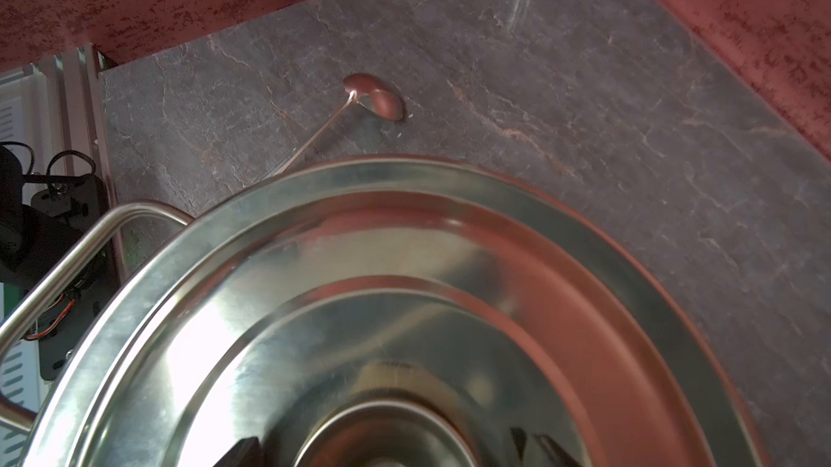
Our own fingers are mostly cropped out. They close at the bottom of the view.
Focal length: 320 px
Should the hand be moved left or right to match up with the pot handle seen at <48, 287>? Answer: Left, that's it.
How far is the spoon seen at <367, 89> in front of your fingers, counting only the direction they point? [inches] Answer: That'd be 12.8 in.
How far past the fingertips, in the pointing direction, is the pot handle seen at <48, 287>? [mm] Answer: Close to 45 mm.
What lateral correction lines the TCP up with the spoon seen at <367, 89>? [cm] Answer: About 2.6 cm to the left, I think.
